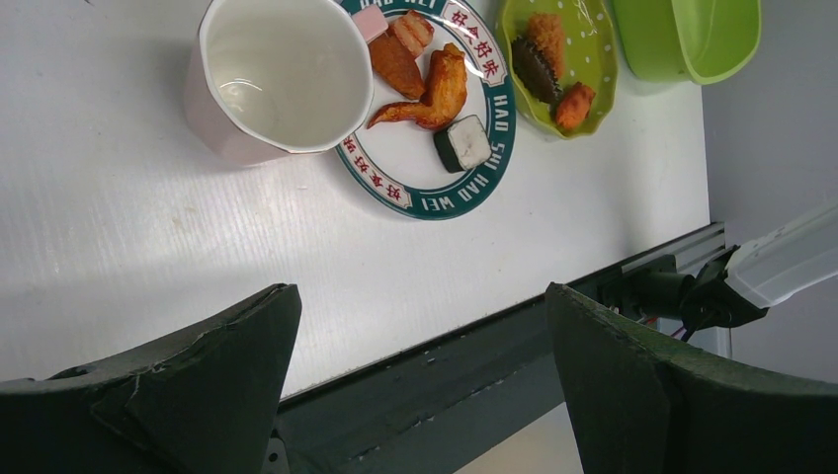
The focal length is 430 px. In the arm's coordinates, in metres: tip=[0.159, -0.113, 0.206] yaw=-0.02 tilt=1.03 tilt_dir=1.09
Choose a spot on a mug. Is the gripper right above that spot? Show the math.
Mug: pixel (277, 79)
Going straight down, the gripper lands at: (262, 265)
Error right in the picture ≈ -0.001 m
Error up in the picture ≈ 0.121 m
Picture right, in the arm's axes = (cos(yaw), sin(yaw)) = (cos(-0.02), sin(-0.02)) = (1.000, -0.020)
Picture up, in the arm's axes = (-sin(yaw), cos(yaw)) = (0.020, 1.000)
Move = error right × picture right + error up × picture up = -0.001 × (1.000, -0.020) + 0.121 × (0.020, 1.000) = (0.001, 0.121) m
New position = tip + move = (0.159, -0.113) + (0.001, 0.121) = (0.160, 0.008) m
Length of the move = √(0.001² + 0.121²) = 0.121 m
Lined up (within 0.02 m)? 0.121 ≥ 0.02, so no
